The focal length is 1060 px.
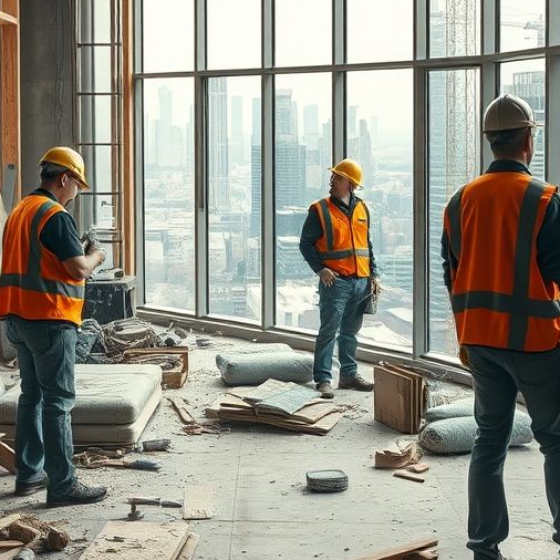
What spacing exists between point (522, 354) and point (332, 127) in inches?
221

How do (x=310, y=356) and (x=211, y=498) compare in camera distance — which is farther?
(x=310, y=356)

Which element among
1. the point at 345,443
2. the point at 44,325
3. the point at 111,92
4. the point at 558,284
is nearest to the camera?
the point at 558,284

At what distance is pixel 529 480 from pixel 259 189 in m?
5.04

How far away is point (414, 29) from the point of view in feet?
29.5

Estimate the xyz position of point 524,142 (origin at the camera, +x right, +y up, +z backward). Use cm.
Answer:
(107, 61, -471)

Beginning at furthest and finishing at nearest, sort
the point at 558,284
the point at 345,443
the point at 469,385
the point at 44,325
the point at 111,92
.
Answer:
the point at 111,92 > the point at 469,385 > the point at 345,443 > the point at 44,325 > the point at 558,284

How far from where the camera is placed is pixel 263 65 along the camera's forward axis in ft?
34.0

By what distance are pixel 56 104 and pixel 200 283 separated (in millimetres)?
2468

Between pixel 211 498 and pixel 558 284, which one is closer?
pixel 558 284

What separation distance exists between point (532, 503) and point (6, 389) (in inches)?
159

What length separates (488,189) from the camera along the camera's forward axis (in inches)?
181

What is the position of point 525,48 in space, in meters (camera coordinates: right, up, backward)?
(1.82, 1.72, -7.89)

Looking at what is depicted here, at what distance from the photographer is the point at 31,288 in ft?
18.8

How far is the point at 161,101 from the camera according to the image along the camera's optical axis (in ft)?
37.2

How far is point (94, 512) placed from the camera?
5781mm

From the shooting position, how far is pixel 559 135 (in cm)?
761

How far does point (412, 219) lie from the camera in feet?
30.4

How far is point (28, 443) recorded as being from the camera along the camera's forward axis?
6.06 m

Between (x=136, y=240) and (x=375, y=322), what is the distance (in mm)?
3232

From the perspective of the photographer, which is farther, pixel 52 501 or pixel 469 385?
pixel 469 385

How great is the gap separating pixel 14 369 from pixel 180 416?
216cm

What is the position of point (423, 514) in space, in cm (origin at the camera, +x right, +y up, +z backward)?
(75, -123, -579)
